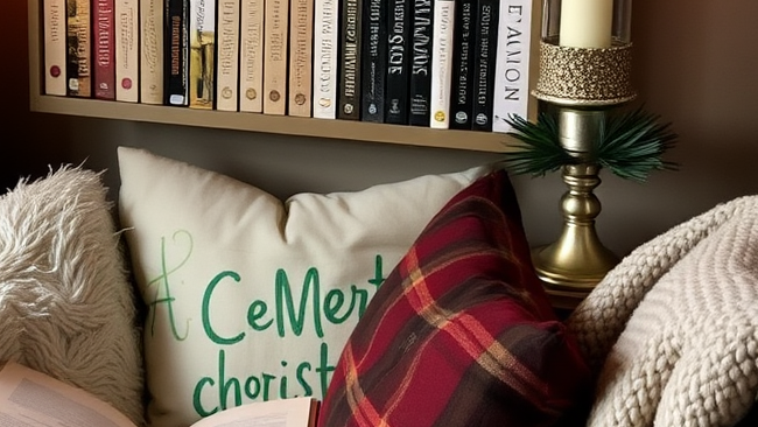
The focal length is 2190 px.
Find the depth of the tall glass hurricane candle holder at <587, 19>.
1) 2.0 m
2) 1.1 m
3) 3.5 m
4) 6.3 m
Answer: 1
